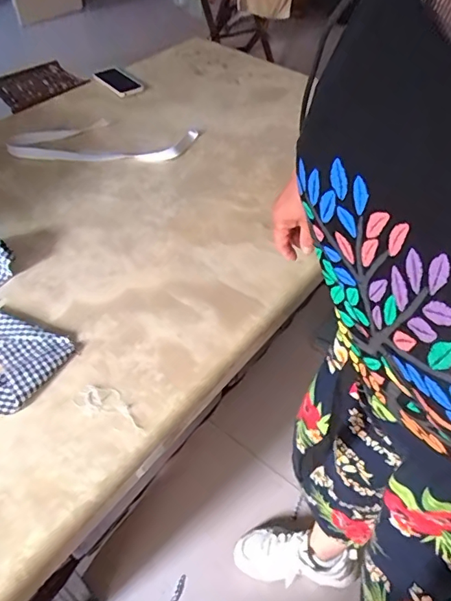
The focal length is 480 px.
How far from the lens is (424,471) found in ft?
1.33

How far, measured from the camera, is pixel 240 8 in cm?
216.2

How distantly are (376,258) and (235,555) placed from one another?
945mm

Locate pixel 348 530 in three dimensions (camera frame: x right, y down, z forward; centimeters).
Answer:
(20.8, 38.7, 80.4)

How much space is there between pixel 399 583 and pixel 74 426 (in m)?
0.46

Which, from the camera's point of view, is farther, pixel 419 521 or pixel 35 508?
pixel 35 508

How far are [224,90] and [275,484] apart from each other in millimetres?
1068

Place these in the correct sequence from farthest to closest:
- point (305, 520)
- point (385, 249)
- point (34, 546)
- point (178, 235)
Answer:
point (305, 520)
point (178, 235)
point (34, 546)
point (385, 249)

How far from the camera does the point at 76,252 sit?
2.963ft

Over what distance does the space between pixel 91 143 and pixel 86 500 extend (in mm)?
870

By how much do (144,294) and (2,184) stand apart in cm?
46.6

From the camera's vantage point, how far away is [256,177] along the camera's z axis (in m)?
1.09

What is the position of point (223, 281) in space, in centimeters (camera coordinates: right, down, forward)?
(-0.4, -3.4, 85.7)

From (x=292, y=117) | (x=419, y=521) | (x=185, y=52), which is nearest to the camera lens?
(x=419, y=521)

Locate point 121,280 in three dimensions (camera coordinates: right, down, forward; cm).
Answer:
(-18.6, -3.7, 85.5)

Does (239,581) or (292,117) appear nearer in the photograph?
(239,581)

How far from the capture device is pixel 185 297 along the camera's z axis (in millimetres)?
829

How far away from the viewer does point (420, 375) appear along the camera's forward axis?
8.37 inches

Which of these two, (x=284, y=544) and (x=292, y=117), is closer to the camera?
(x=284, y=544)

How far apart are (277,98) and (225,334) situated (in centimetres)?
83.1

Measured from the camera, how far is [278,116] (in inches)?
50.02

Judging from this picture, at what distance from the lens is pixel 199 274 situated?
867 mm

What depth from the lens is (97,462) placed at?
627 mm
